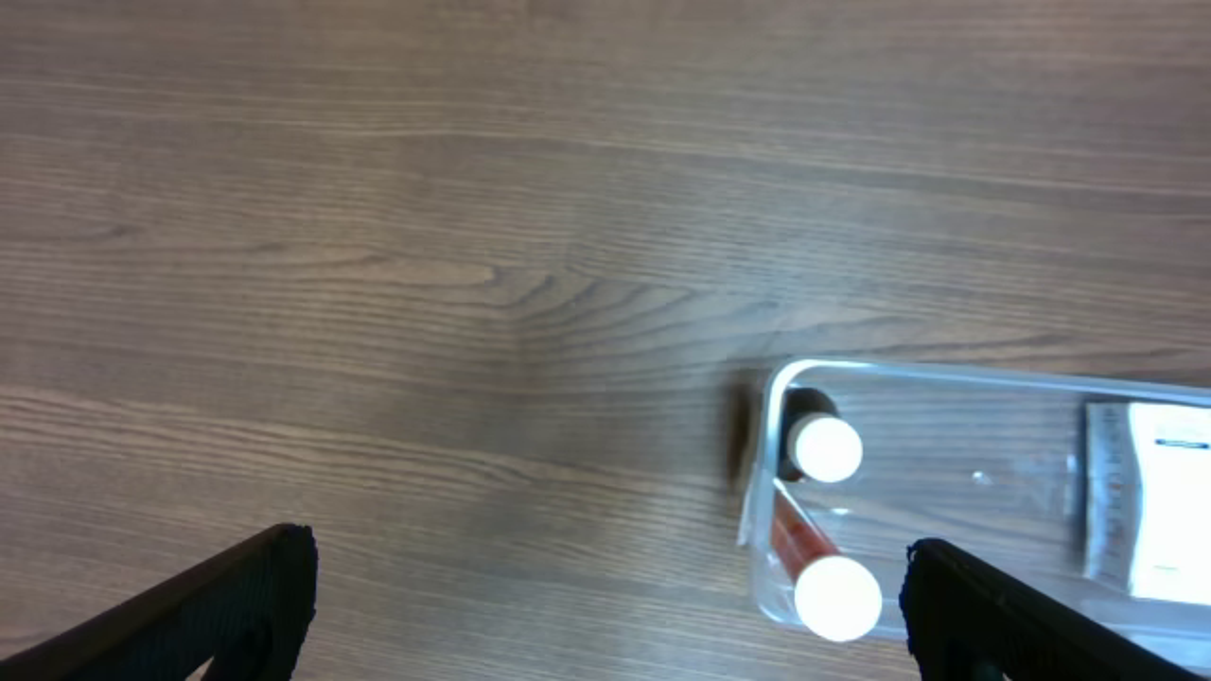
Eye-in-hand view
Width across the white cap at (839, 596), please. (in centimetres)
Around 3.5cm
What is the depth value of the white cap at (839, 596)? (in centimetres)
Around 25.5cm
